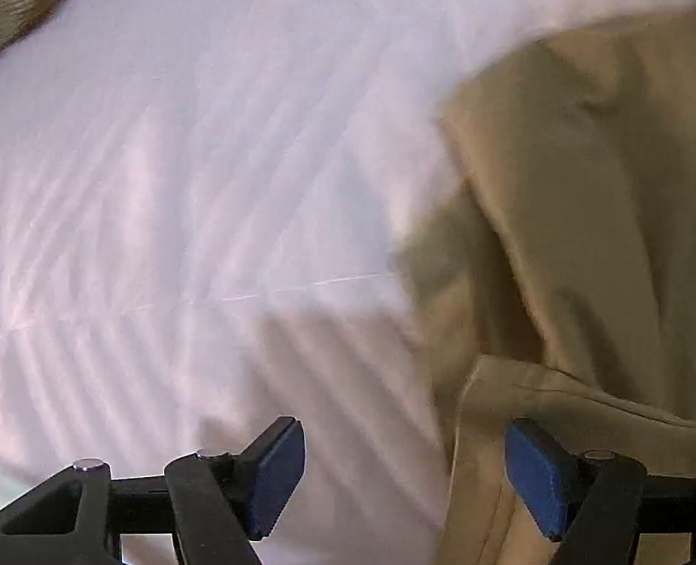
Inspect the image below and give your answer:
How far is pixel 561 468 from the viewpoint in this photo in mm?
98

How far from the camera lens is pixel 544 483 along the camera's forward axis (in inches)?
3.99

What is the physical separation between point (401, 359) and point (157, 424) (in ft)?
0.321

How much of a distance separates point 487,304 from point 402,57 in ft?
0.386

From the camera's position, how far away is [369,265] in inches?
8.04

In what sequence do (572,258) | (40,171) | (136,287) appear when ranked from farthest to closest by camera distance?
(40,171) → (136,287) → (572,258)

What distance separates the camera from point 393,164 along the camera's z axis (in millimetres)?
214

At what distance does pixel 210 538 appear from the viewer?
2.93 inches

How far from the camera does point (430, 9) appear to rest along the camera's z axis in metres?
0.232

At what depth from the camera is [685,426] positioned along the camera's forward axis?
0.457ft

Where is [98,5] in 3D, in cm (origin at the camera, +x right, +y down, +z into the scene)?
(-15.5, -16.8, 29.5)

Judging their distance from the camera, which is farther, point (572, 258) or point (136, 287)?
point (136, 287)

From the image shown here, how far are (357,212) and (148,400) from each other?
109 millimetres

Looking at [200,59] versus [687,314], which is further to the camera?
[200,59]

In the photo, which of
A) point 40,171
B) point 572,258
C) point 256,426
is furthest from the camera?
point 40,171

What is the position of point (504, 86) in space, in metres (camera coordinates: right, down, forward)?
(0.051, -0.066, 0.178)

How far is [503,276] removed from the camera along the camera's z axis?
175 millimetres

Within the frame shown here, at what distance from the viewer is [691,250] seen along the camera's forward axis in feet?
0.557

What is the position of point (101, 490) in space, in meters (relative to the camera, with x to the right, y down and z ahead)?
(-0.043, 0.035, 0.087)

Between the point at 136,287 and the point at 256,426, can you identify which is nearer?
the point at 256,426

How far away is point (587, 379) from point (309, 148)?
5.45 inches

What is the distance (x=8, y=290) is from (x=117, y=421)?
3.82 inches

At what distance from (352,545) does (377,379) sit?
5.7cm
